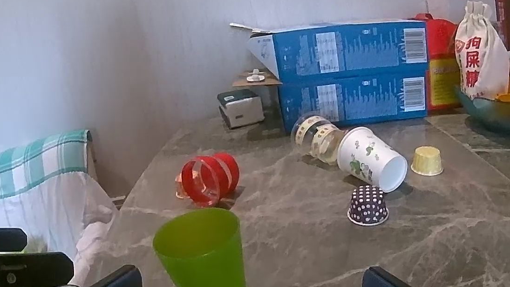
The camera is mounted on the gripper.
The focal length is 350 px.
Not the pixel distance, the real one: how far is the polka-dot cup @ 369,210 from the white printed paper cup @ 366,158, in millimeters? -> Approximately 81 mm.
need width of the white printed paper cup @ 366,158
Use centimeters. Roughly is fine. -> Approximately 6 cm.
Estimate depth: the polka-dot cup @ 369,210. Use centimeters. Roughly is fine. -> Approximately 37 cm.
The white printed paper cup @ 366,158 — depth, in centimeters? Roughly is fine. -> Approximately 42 cm.
